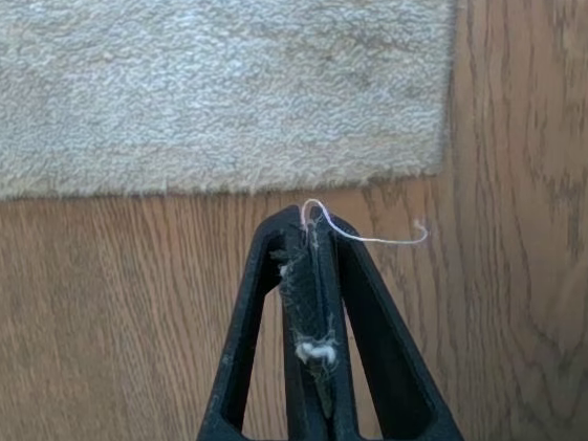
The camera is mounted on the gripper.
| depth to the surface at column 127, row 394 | 0.508 m |
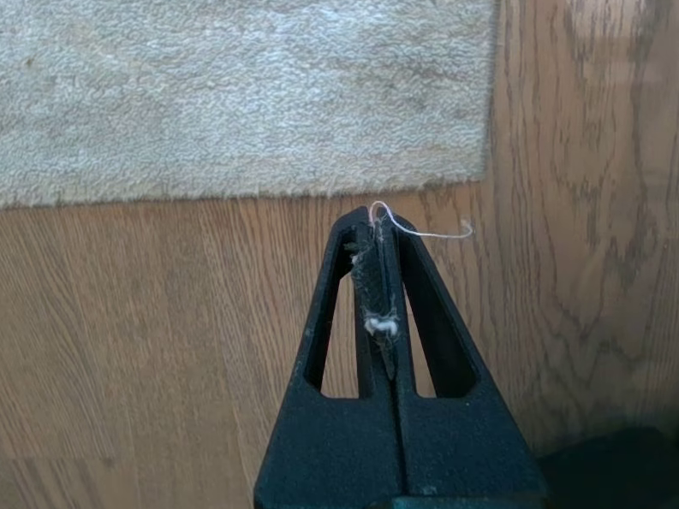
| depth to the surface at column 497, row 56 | 0.410 m |
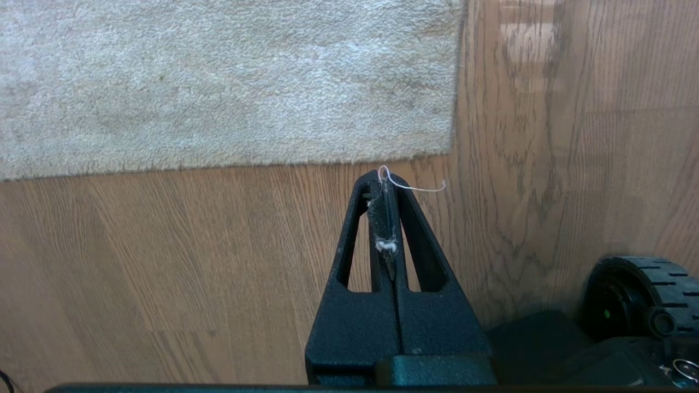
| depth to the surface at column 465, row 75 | 0.406 m |
